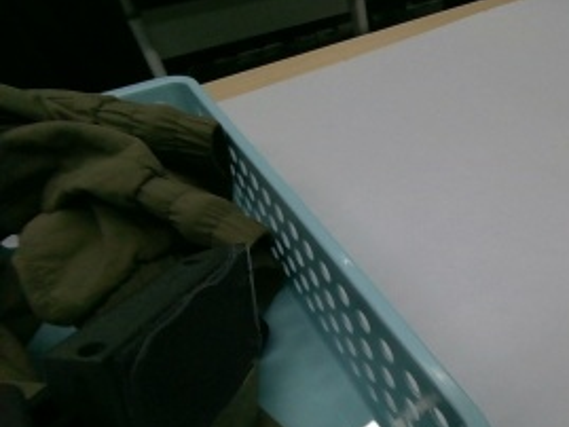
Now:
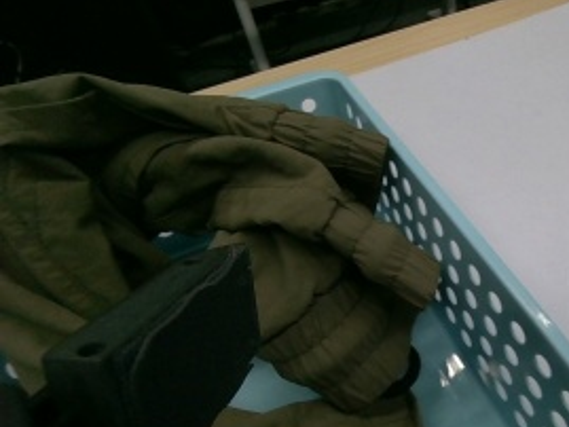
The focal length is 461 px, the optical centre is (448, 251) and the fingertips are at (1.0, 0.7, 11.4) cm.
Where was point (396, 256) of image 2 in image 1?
[211, 215]
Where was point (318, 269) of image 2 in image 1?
[140, 237]
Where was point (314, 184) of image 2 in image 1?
[128, 156]
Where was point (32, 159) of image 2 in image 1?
out of view
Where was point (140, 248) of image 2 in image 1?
out of view
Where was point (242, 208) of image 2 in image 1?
[61, 186]
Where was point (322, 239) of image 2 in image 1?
[137, 205]
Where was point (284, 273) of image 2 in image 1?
[103, 242]
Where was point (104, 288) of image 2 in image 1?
out of view
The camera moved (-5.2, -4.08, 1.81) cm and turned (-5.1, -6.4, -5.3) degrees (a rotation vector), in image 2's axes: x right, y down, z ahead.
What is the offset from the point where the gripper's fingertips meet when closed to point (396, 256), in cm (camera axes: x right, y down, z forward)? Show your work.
In image 1: (211, 215)
Lens distortion: small
With the camera's turn undone = (211, 215) rotated by (5.1, 6.4, 5.3) degrees = (276, 157)
Shift in x = 276 - 396 = -120 px
Pixels from centre = 276 - 448 = -172 px
Depth = (focal length * move right - pixels from centre * move ahead) / shift = (461 * (-5.2) - (-172) * 1.81) / (-120) = (-2397.2 - (-311.32)) / (-120) = -2085.88 / (-120) = 17.4 cm
Right of the camera = (x - centre x) * depth / focal length = (396 - 448) * 17.4 / 461 = -2.0 cm
Down from the camera = (y - centre y) * depth / focal length = (256 - 251) * 17.4 / 461 = 0.2 cm
Offset = (right, down, depth) - fingertips = (-2.0, 0.2, 17.4) - (1.0, 0.7, 11.4) = (-3.0, -0.5, 6.0) cm
Between the fingers? no
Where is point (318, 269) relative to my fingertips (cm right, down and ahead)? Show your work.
In image 1: (140, 237)
Lens distortion: small
With the camera's turn undone = (140, 237) rotated by (5.1, 6.4, 5.3) degrees = (211, 173)
Shift in x = 211 - 318 = -107 px
Pixels from centre = 211 - 448 = -237 px
Depth = (focal length * move right - pixels from centre * move ahead) / shift = (461 * (-5.2) - (-237) * 1.81) / (-107) = (-2397.2 - (-428.97)) / (-107) = -1968.23 / (-107) = 18.4 cm
Right of the camera = (x - centre x) * depth / focal length = (318 - 448) * 18.4 / 461 = -5.2 cm
Down from the camera = (y - centre y) * depth / focal length = (269 - 251) * 18.4 / 461 = 0.7 cm
Offset = (right, down, depth) - fingertips = (-5.2, 0.7, 18.4) - (1.0, 0.7, 11.4) = (-6.2, 0.0, 7.0) cm
Between the fingers? no
